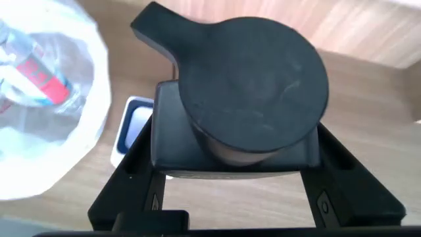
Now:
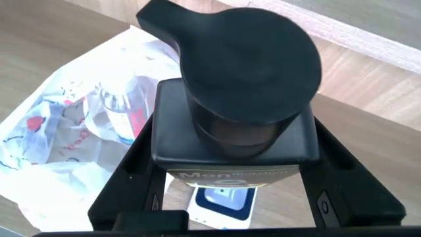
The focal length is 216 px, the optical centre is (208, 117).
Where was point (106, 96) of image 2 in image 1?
out of view
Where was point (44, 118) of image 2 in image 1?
out of view
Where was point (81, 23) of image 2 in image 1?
out of view
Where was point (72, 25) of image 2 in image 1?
out of view
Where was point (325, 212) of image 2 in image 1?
on the gripper
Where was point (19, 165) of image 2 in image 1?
out of view
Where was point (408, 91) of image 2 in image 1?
[330, 19]
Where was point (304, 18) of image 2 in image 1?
out of view
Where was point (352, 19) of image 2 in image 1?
out of view
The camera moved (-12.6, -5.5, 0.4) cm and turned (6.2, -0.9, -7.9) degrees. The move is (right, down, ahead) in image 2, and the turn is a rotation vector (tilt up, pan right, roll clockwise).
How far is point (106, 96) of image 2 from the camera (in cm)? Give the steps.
Same point in image 1: out of view, so can't triangulate
Depth by eye ≈ 25.6 cm
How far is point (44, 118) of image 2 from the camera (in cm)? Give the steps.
Same point in image 1: out of view, so can't triangulate
Depth by eye ≈ 34.2 cm
